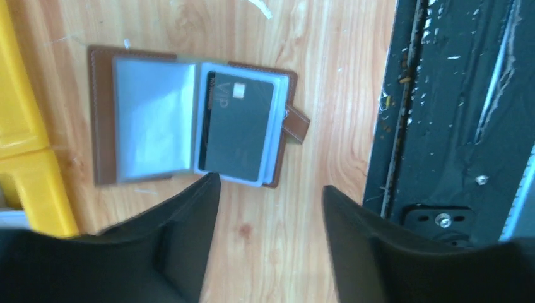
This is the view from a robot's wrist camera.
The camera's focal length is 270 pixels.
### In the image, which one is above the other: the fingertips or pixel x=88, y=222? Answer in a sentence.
In the image, the fingertips are above pixel x=88, y=222.

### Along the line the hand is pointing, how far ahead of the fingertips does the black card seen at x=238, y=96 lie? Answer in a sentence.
The forward offset of the black card from the gripper's fingertips along the gripper's axis is 9.2 cm.

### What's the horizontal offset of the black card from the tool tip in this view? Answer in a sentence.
Measured left/right from the fingertips, the black card sits 2.8 cm left.

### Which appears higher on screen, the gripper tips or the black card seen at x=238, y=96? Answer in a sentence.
In the frame, the black card seen at x=238, y=96 appears higher than the gripper tips.

